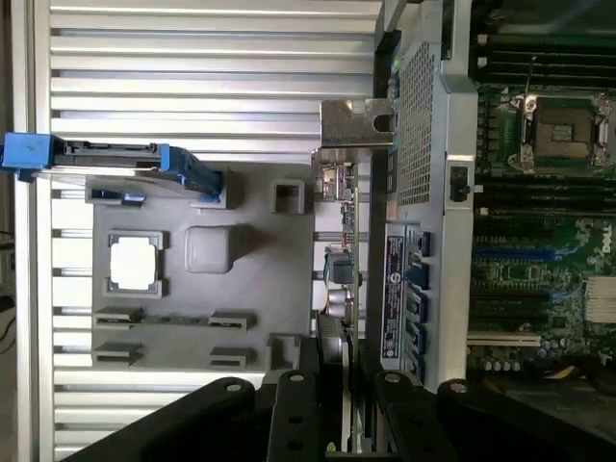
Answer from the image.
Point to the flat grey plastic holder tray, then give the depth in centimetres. (259,288), 37.7 centimeters
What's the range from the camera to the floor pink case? This photo doesn't show any floor pink case.
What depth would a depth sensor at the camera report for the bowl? This photo doesn't show any bowl.
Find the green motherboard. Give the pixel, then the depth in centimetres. (539,241), 36.0 centimeters
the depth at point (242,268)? Estimated at 37.7 centimeters.
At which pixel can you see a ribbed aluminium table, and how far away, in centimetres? (192,58), 37.8 centimeters
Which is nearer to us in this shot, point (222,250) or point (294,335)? point (222,250)
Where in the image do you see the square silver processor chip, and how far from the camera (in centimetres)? (132,261), 36.2 centimeters
